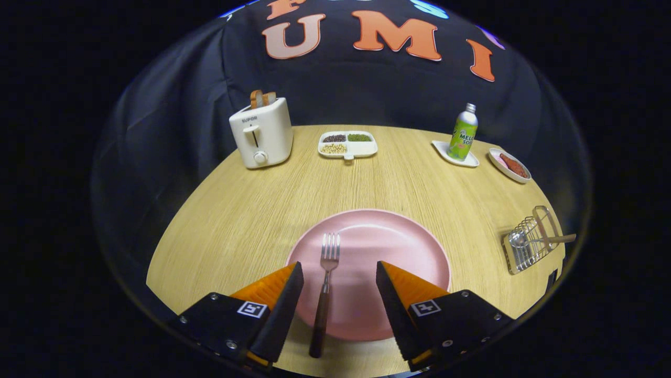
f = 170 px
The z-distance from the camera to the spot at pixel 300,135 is 555 mm.
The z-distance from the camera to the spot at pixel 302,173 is 377 mm.
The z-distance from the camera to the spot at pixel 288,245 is 239 mm.
